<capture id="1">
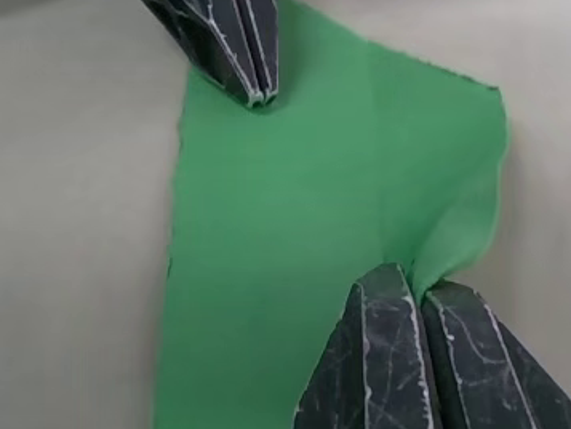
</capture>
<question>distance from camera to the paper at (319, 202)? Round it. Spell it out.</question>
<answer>Five inches</answer>
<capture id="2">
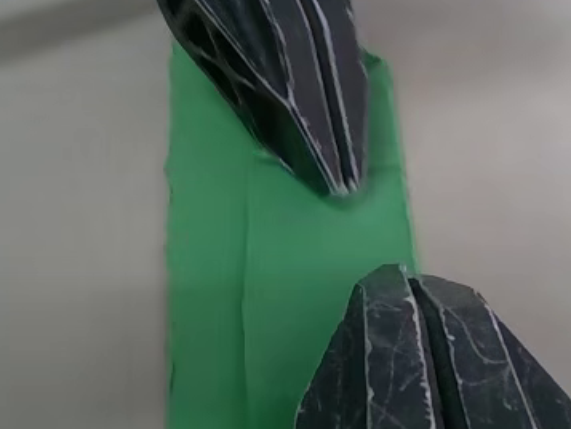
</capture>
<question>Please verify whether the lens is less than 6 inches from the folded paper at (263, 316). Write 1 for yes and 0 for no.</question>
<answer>1</answer>
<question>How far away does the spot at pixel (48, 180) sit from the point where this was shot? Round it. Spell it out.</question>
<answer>Four inches</answer>
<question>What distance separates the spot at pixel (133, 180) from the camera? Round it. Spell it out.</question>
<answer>Four inches</answer>
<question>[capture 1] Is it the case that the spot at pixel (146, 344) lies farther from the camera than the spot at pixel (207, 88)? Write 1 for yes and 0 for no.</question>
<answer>0</answer>
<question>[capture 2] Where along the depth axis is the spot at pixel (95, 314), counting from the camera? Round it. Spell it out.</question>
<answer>Four inches</answer>
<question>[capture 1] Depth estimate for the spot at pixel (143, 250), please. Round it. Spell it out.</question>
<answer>Five inches</answer>
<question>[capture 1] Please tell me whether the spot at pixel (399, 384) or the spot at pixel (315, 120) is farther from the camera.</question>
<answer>The spot at pixel (315, 120)</answer>
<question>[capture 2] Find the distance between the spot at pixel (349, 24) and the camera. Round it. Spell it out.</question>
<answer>Four inches</answer>
